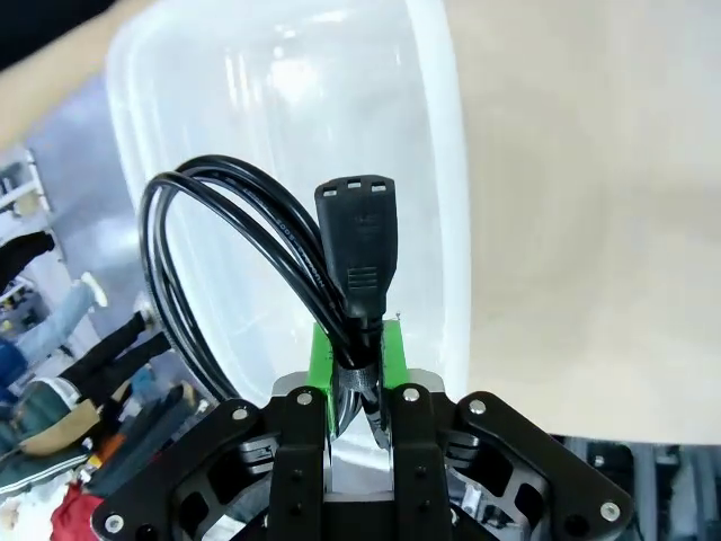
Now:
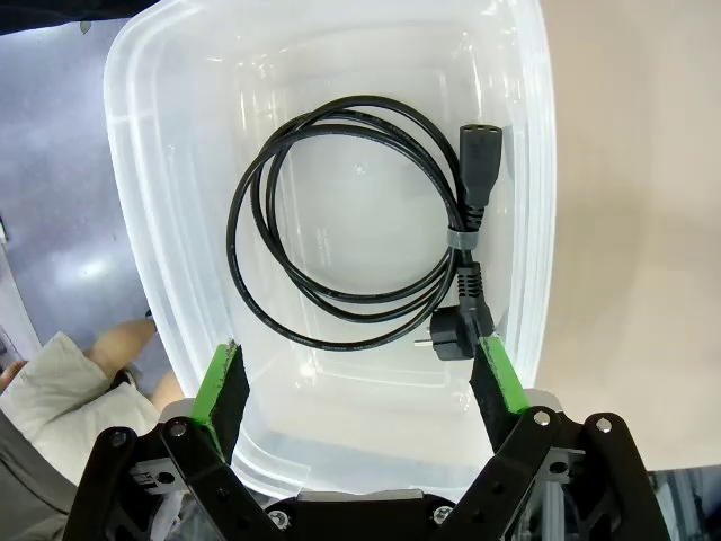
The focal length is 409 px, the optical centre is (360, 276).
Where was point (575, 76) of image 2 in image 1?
[529, 35]
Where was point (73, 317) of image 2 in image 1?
[116, 282]
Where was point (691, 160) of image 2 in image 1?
[660, 115]
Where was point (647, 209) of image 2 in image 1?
[614, 164]
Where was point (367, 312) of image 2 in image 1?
hidden
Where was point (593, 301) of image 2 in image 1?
[564, 256]
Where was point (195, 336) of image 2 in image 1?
[195, 282]
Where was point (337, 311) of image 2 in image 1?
hidden
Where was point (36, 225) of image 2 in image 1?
[78, 196]
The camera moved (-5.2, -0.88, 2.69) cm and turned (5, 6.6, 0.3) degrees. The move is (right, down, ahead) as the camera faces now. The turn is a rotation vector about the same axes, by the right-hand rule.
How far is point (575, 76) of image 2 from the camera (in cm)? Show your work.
In image 1: (529, 35)
Lens distortion: too large to triangulate
Depth ≈ 20.5 cm
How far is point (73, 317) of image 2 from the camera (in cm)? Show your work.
In image 1: (116, 282)
Lens distortion: too large to triangulate
Depth ≈ 201.5 cm
